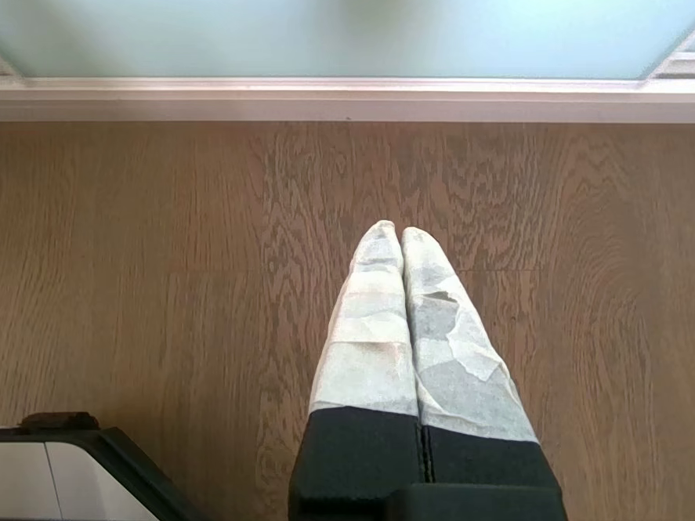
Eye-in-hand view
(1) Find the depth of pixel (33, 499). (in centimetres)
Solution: Its depth is about 39.8 cm.
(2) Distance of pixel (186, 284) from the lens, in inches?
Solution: Somewhere near 27.5 in.
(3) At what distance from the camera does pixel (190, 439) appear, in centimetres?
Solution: I'd say 65.8 cm.
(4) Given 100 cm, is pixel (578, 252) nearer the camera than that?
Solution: Yes.
